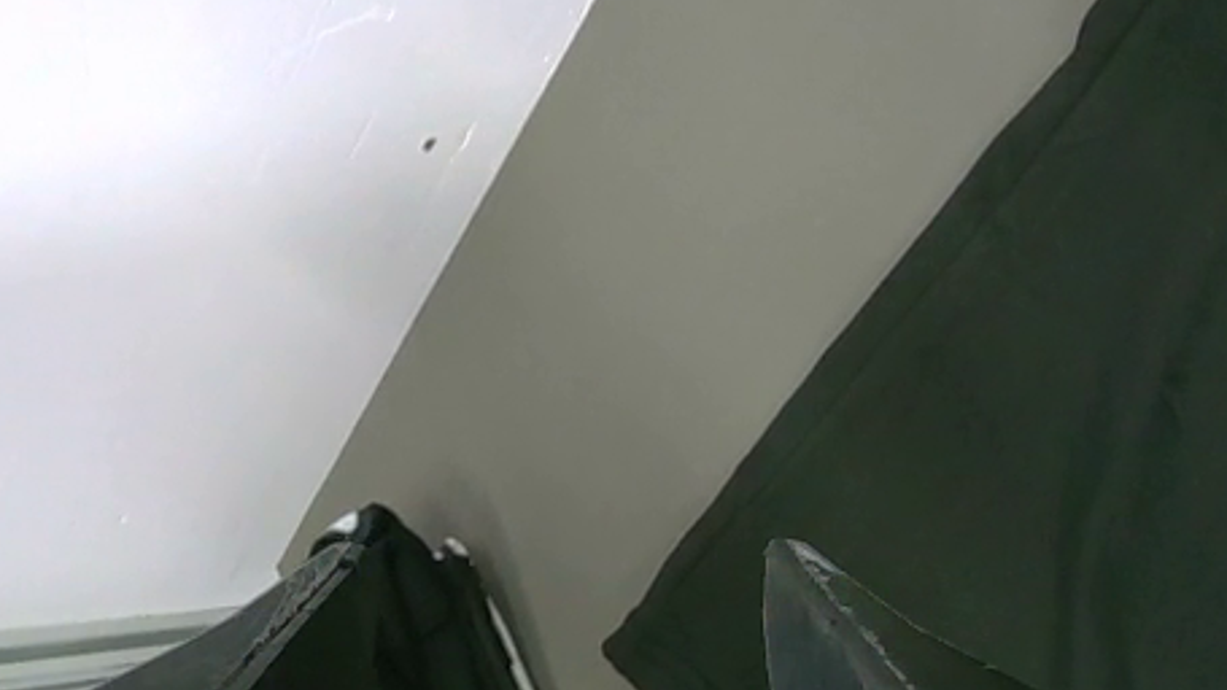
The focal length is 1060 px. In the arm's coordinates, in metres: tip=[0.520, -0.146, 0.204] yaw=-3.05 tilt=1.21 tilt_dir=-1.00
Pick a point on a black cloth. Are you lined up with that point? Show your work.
Black cloth: pixel (1098, 437)
Going straight down, the gripper lands at: (1113, 559)
Offset right in the image ≈ 0.000 m
Offset up in the image ≈ 0.029 m
Image right, in the arm's axes = (cos(yaw), sin(yaw)) = (cos(-3.05), sin(-3.05)) = (-0.996, -0.091)
Image up, in the arm's axes = (-sin(yaw), cos(yaw)) = (0.091, -0.996)
Move = offset right · image right + offset up · image up = 0.000 · (-0.996, -0.091) + 0.029 · (0.091, -0.996) = (0.003, -0.029) m
Goal = tip + move = (0.520, -0.146) + (0.003, -0.029) = (0.523, -0.175) m
Distance to move = √(0.003² + (-0.029)²) = 0.029 m
Lined up (within 0.02 m)? 0.029 ≥ 0.02, so no
